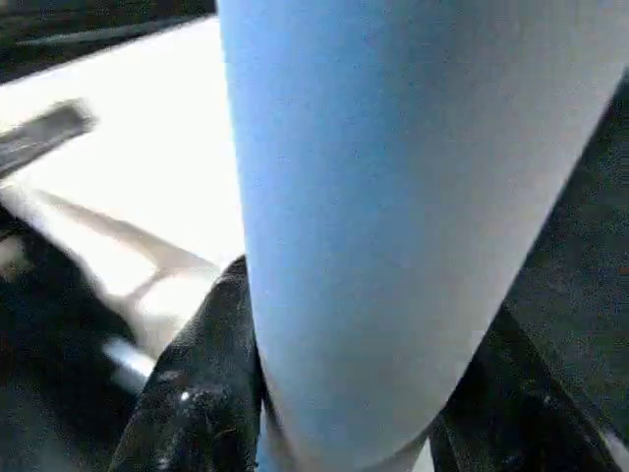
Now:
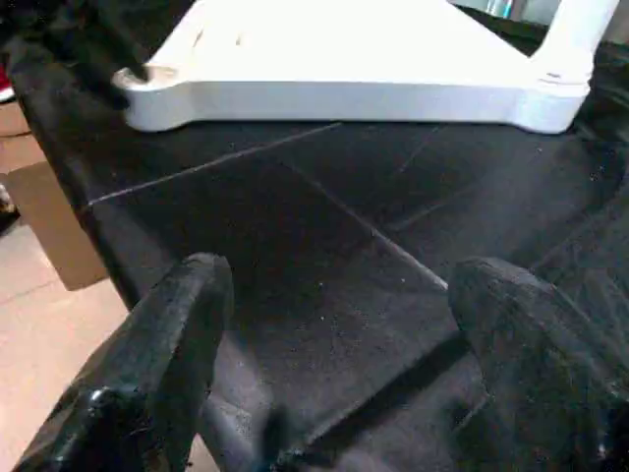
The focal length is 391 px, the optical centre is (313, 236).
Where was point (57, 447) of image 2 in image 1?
on the gripper
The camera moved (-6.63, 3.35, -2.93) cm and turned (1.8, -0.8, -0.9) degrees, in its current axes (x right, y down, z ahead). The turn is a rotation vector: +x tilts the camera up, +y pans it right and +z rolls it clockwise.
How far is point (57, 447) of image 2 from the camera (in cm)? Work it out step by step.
Match in image 1: it moves with the camera, so can't triangulate
Depth ≈ 5.2 cm
